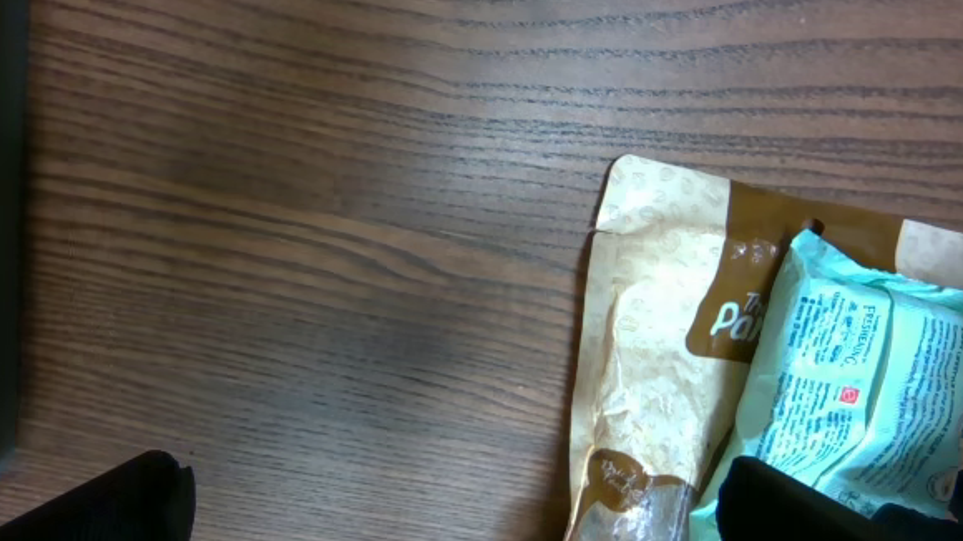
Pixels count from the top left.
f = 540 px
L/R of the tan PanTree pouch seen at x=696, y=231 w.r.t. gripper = Right
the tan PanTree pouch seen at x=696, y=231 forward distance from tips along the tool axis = 0.108 m
